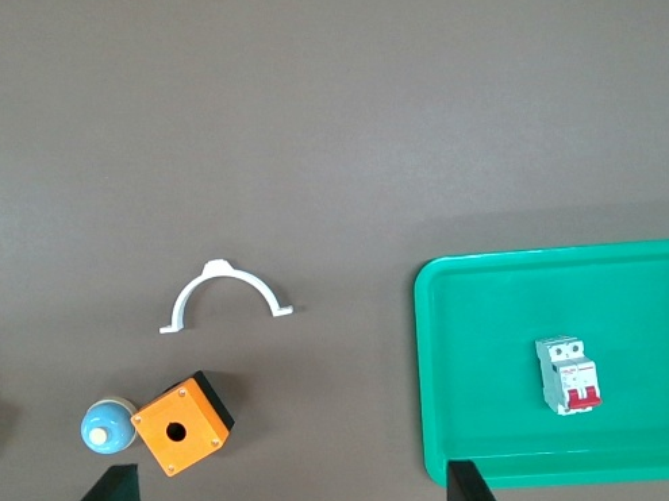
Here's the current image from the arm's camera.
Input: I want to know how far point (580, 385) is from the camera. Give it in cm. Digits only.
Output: 52
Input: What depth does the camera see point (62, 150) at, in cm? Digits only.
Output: 59
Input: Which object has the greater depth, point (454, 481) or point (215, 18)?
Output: point (215, 18)
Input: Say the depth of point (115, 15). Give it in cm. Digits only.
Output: 58
